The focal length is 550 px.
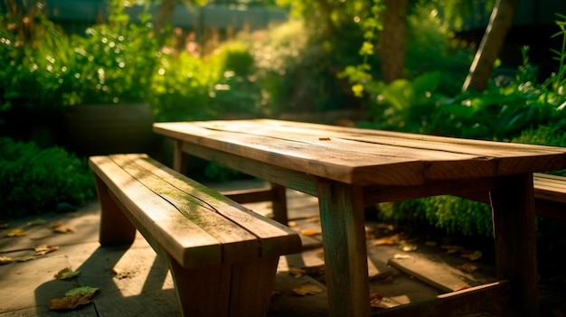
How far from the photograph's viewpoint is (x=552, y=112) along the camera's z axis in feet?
11.0

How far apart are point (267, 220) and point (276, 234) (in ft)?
0.65

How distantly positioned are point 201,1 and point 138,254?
955cm

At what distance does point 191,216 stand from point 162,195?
1.36 ft

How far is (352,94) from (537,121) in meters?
5.52

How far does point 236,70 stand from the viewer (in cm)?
940

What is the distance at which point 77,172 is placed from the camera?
5.00 m

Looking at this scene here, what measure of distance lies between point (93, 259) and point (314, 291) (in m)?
1.31

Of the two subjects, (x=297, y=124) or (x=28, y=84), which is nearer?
(x=297, y=124)

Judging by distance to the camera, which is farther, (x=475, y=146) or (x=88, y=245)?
(x=88, y=245)

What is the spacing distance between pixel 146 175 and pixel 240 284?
1198 millimetres

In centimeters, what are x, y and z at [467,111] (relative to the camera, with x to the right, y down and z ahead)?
(127, -32, 378)

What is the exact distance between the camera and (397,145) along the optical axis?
2.02m

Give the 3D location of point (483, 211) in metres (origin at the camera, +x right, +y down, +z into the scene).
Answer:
(1.08, 0.29, 2.98)

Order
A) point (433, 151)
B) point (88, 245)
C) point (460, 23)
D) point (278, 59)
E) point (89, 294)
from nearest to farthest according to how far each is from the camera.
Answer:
point (433, 151) < point (89, 294) < point (88, 245) < point (460, 23) < point (278, 59)

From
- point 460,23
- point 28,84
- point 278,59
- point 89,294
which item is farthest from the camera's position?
point 278,59

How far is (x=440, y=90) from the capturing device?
7.45m

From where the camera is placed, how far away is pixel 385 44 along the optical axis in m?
7.47

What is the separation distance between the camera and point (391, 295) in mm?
2559

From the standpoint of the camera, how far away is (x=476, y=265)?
2928mm

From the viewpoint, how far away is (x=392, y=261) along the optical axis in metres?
3.02

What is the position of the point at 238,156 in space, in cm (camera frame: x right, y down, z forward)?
(-22, -1, 265)

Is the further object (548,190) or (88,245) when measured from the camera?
(88,245)
